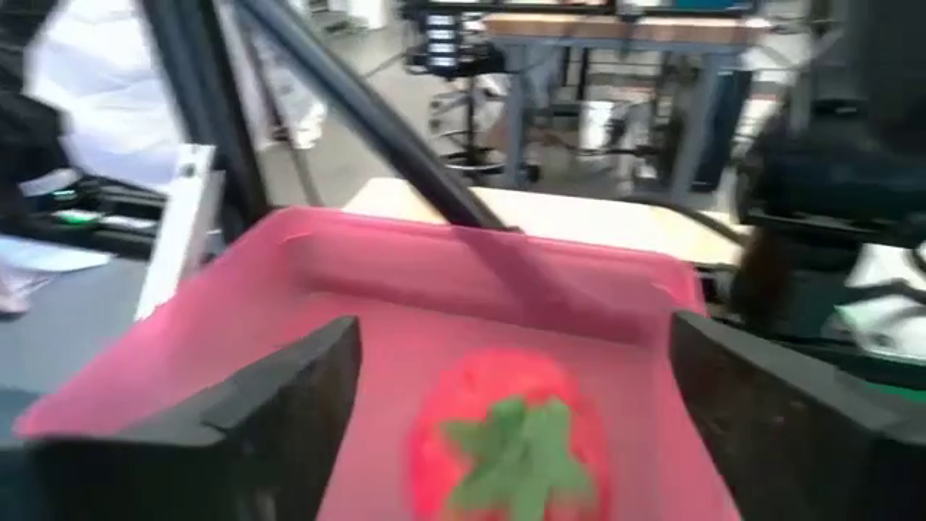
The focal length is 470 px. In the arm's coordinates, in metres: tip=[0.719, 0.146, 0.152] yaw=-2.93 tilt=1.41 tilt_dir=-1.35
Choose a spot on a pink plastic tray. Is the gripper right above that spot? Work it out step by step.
Pink plastic tray: at (452, 290)
Spot straight below the gripper: below the picture
Error right in the picture ≈ -0.020 m
Error up in the picture ≈ 0.171 m
Picture right, in the arm's axes = (cos(yaw), sin(yaw)) = (cos(-2.93), sin(-2.93)) = (-0.978, -0.210)
Picture up, in the arm's axes = (-sin(yaw), cos(yaw)) = (0.210, -0.978)
Move = error right × picture right + error up × picture up = -0.020 × (-0.978, -0.210) + 0.171 × (0.210, -0.978) = (0.055, -0.163) m
Target = tip + move = (0.719, 0.146) + (0.055, -0.163) = (0.774, -0.017) m
Length of the move = √(0.055² + (-0.163)²) = 0.172 m
Lined up (within 0.02 m)? 0.172 ≥ 0.02, so no
